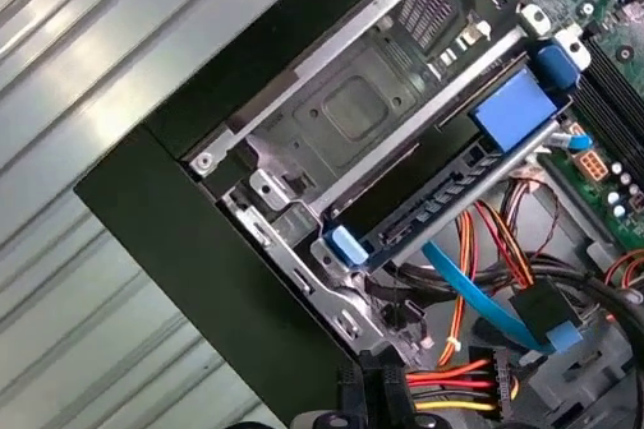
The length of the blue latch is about 1.9 cm.
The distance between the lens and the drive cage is 34.8 cm.
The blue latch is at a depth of 18.9 cm.
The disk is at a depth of 20.5 cm.
